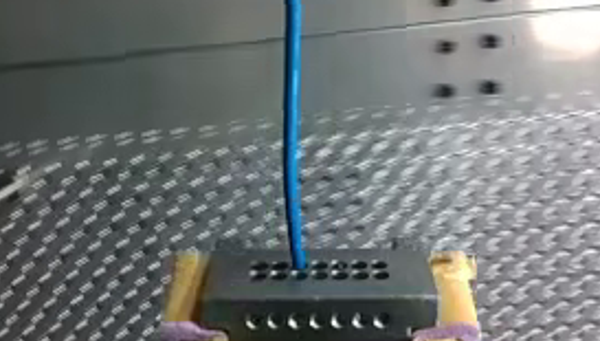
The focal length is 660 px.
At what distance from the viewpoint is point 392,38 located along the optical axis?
44.5 centimetres

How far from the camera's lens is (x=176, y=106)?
45.9 centimetres

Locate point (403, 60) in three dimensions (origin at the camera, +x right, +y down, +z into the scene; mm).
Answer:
(70, -75, 448)

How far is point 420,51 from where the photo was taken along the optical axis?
17.59 inches

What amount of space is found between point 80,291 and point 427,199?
0.263m

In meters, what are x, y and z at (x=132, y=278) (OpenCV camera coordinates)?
(-0.123, 0.079, 0.487)

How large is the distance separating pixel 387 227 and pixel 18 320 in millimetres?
282

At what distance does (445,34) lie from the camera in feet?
1.454

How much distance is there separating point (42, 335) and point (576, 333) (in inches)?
15.76

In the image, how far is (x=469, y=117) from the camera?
45.7 cm

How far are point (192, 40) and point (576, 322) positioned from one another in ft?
1.139

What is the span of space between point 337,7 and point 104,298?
26.9 cm

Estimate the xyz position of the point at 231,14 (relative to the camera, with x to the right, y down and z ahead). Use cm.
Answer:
(-4.5, -10.4, 44.4)

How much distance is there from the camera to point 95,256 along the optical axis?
0.484m

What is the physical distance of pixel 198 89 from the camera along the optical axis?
1.496 ft

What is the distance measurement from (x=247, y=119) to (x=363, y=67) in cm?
8.8

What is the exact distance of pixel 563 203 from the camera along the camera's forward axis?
18.53 inches

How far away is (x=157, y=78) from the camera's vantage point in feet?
1.492
